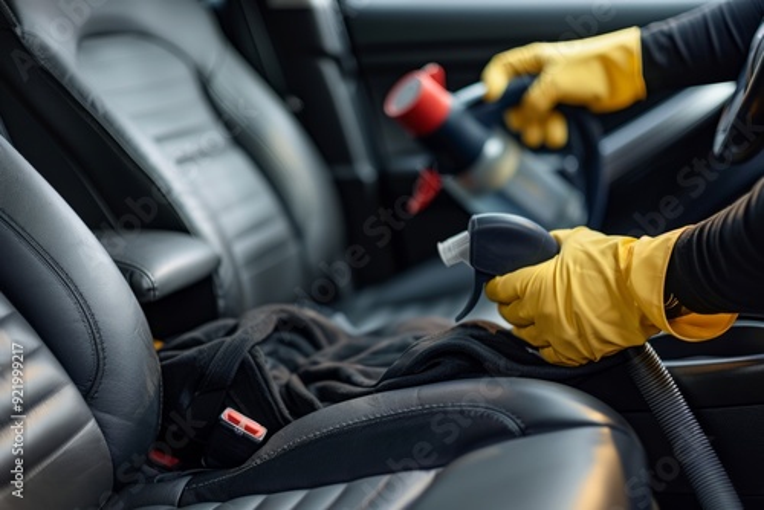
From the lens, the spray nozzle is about one hundred thirty-eight centimetres away.
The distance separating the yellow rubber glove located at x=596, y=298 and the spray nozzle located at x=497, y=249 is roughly eleven centimetres.
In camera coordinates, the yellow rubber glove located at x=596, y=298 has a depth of one hundred thirty-three centimetres.
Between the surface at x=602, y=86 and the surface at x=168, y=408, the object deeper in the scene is the surface at x=602, y=86.
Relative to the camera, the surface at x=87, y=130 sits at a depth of one hundred sixty-eight centimetres.
